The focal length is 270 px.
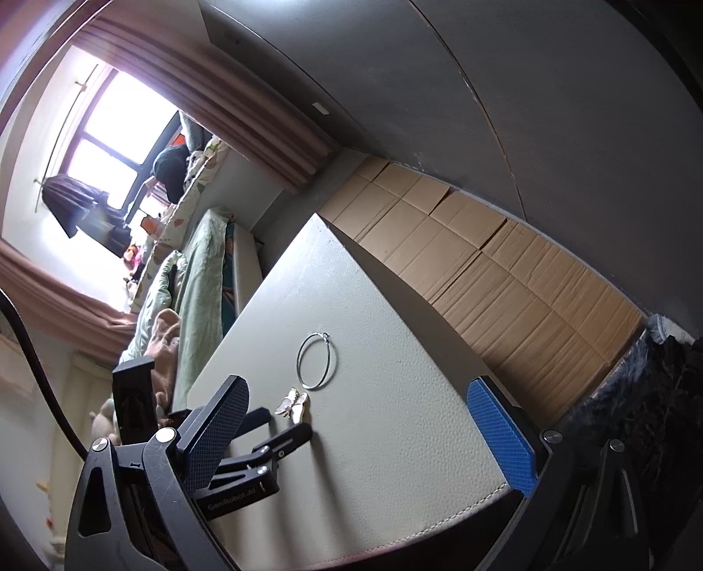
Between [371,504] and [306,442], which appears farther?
[306,442]

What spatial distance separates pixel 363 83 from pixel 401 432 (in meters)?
0.82

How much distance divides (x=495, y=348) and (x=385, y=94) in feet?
2.29

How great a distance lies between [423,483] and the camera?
124 mm

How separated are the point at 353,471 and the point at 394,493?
0.04 meters

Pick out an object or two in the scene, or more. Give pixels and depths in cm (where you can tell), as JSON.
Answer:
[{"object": "brooch", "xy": [292, 404], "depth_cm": 22.9}, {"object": "hoop", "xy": [317, 360]}]

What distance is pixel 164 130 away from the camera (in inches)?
65.31

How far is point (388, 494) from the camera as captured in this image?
0.14 metres

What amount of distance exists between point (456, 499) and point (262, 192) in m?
1.87

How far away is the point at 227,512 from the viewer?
4.55 inches

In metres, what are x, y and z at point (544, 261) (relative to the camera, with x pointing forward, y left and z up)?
(0.517, -0.443, 0.096)

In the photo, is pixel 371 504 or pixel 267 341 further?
pixel 267 341

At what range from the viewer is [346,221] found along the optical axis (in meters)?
1.15

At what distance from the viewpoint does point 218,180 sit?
1.45 metres

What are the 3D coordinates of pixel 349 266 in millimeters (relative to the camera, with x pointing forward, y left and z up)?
(251, 6, 34)

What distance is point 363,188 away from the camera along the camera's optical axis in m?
1.17

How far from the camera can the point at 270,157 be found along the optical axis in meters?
1.37

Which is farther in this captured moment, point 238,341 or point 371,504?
point 238,341
